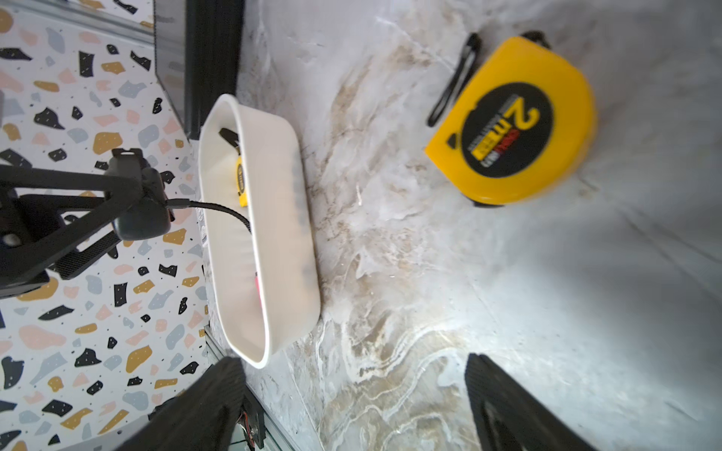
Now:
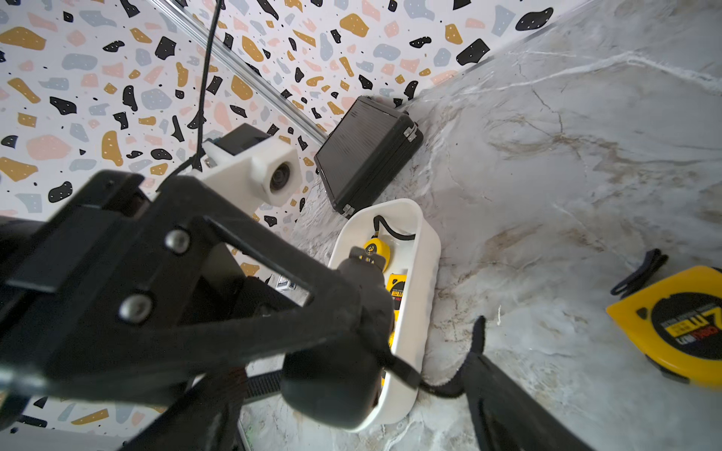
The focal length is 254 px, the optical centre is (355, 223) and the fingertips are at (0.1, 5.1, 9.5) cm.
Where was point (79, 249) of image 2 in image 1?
out of view
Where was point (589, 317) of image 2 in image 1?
[427, 161]
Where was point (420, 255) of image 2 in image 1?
[253, 157]
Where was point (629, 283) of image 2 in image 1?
[445, 103]
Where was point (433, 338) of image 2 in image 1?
[318, 242]
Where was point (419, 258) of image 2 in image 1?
[253, 161]
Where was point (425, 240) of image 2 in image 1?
[259, 138]
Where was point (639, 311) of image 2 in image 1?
[450, 141]
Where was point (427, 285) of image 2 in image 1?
[286, 188]
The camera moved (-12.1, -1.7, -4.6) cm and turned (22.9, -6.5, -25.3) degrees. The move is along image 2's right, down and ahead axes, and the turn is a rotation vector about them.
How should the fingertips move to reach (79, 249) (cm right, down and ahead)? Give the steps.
Same point in image 1: out of view, so can't triangulate
Estimated depth ≈ 7.8 cm
Right of the camera = (x − centre x) × depth ÷ focal length = (79 − 355) × 7.8 ÷ 254 = -8.5 cm
Down from the camera = (y − centre y) × depth ÷ focal length = (249 − 223) × 7.8 ÷ 254 = 0.8 cm
From the fingertips = (right, down, depth) − fingertips = (-8.5, 0.8, 7.8) − (0.1, 5.1, 9.5) = (-8.6, -4.3, -1.7) cm
Between the fingers? no
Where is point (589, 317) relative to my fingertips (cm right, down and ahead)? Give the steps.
Same point in image 1: (427, 161)
Lens distortion: small
Without the rotation = (427, 161) rotated by (-22.9, 6.5, 25.3) degrees = (458, 306)
Shift in x = 458 − 589 = -131 px
Pixels from centre = 458 − 355 = 103 px
Depth = (focal length × move right − pixels from centre × move ahead) ÷ shift = (254 × (-12.1) − 103 × (-4.6)) ÷ (-131) = (-3073.4 − (-473.8)) ÷ (-131) = -2599.6 ÷ (-131) = 19.8 cm
Right of the camera ≈ 18.3 cm
Down from the camera ≈ 6.8 cm
From the fingertips = (right, down, depth) − fingertips = (18.3, 6.8, 19.8) − (0.1, 5.1, 9.5) = (18.2, 1.7, 10.3) cm
Between the fingers? no
